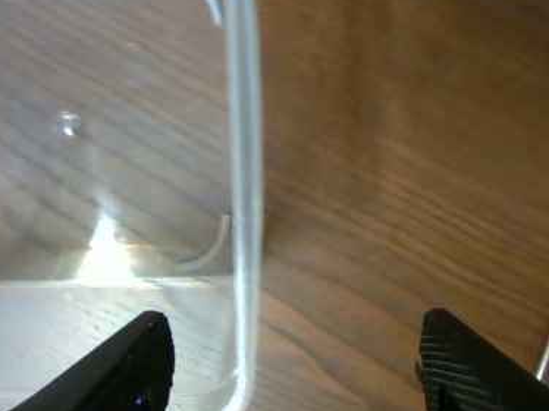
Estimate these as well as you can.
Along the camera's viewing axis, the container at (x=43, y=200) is 24cm out.
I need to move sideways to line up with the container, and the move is 12cm left.
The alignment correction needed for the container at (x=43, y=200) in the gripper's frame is 12cm left and 4cm down.
